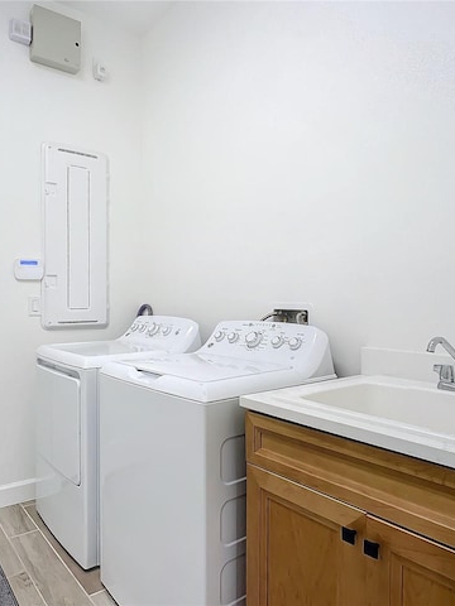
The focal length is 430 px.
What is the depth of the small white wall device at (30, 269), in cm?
242.6
